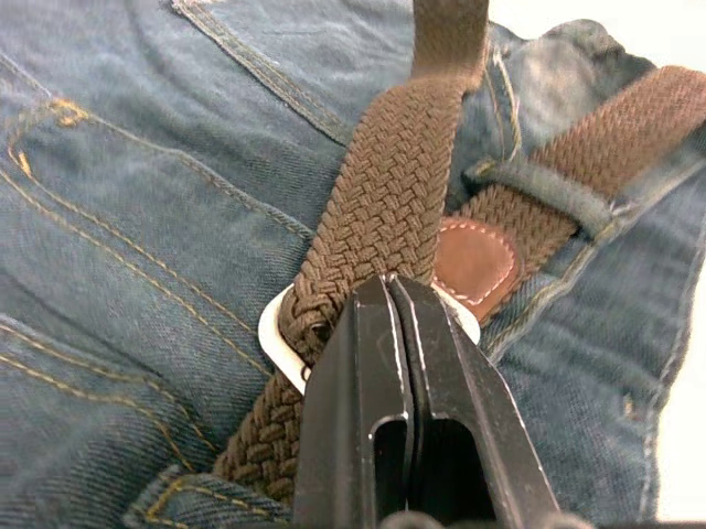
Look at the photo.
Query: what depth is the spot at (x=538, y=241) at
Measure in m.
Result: 0.128 meters
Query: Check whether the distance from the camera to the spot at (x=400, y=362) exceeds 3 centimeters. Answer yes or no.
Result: Yes
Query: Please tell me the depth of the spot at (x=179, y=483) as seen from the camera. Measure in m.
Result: 0.084 meters
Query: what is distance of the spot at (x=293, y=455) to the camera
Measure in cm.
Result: 8.0 centimeters
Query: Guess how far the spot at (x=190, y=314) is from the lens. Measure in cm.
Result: 11.0 centimeters
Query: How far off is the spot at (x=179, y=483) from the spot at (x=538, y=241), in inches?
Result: 4.3 inches
